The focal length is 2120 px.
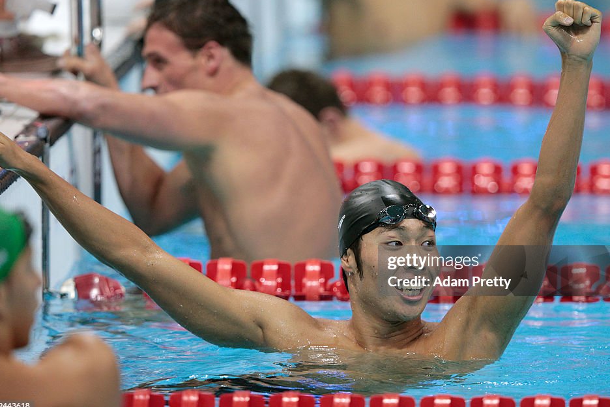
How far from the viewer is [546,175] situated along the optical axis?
4.65 meters

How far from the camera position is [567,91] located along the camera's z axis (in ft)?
15.0

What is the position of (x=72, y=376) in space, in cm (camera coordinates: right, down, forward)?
(-33, 24, 296)

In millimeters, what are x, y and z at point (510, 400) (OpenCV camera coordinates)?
(494, 474, 5090)

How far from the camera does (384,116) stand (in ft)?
50.9

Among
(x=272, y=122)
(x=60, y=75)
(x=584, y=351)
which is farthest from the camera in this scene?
(x=60, y=75)

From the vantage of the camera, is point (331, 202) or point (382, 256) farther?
point (331, 202)

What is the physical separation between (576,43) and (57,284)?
11.3 feet

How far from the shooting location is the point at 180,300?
493 centimetres

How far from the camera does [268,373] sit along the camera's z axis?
546 cm

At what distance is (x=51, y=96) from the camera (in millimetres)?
7092

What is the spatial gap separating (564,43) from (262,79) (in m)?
12.4

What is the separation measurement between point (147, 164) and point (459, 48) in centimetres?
1418

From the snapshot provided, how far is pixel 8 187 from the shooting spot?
5976mm

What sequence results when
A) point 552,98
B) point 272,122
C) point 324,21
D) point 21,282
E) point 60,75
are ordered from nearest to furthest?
point 21,282 → point 272,122 → point 60,75 → point 552,98 → point 324,21

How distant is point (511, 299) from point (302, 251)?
110 inches

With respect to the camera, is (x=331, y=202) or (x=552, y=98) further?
(x=552, y=98)

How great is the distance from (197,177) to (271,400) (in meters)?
2.71

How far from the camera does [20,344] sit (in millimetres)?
3076

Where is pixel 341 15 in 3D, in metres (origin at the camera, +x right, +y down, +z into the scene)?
(0.39, -1.98, 22.29)

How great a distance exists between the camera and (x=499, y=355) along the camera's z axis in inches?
209

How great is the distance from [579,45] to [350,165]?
6.69 m

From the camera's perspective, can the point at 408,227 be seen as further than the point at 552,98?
No
